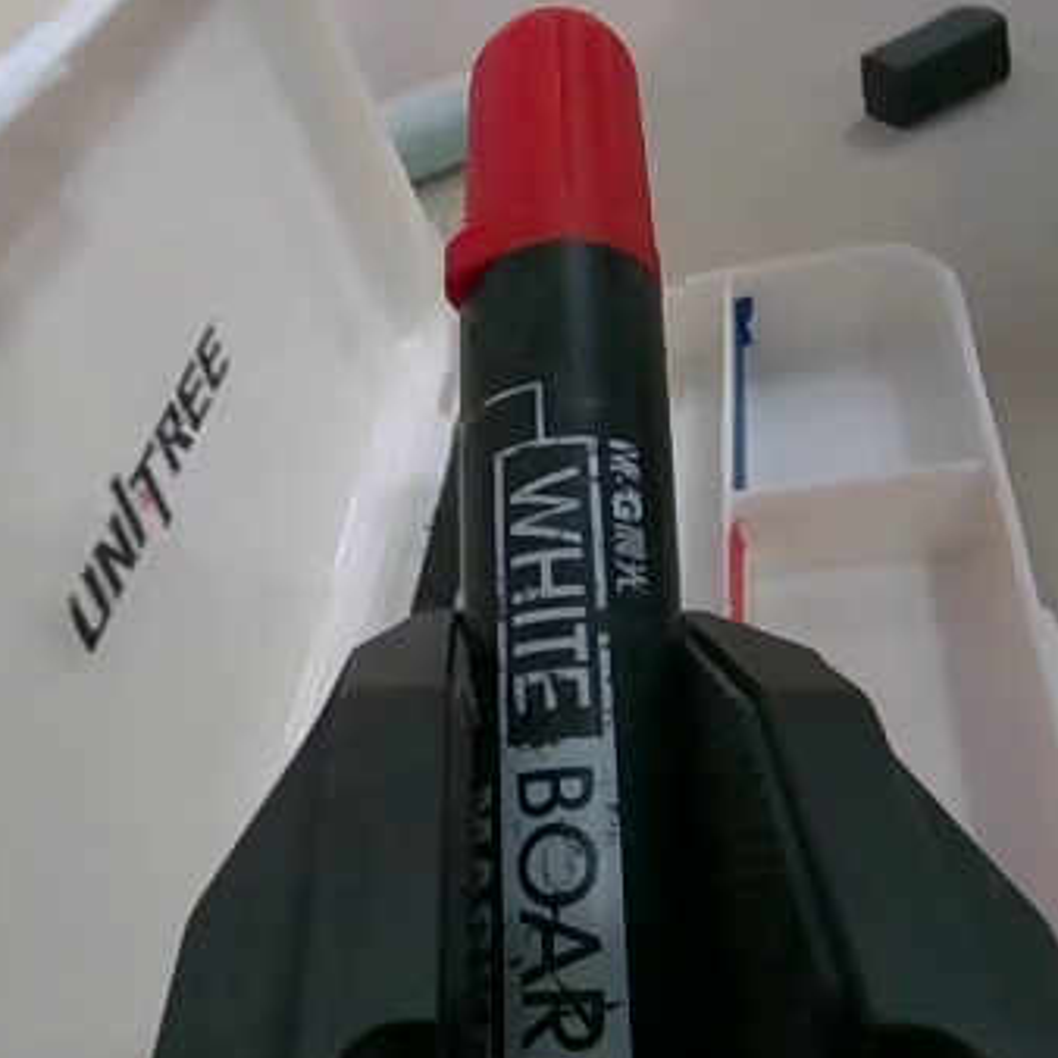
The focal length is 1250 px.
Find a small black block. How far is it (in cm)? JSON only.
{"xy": [956, 54], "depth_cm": 27.1}
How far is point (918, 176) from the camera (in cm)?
26.9
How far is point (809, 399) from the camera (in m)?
0.22
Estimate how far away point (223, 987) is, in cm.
6.1
